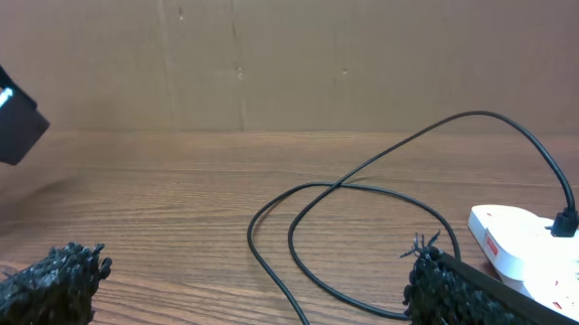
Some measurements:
The white adapter located at 537,259: still ahead of the fingertips after they advance 60 mm in the direction they face? (yes/no)
Yes
For alignment with the white adapter located at 537,259, what lateral step should the arm take?
Right by 221 mm
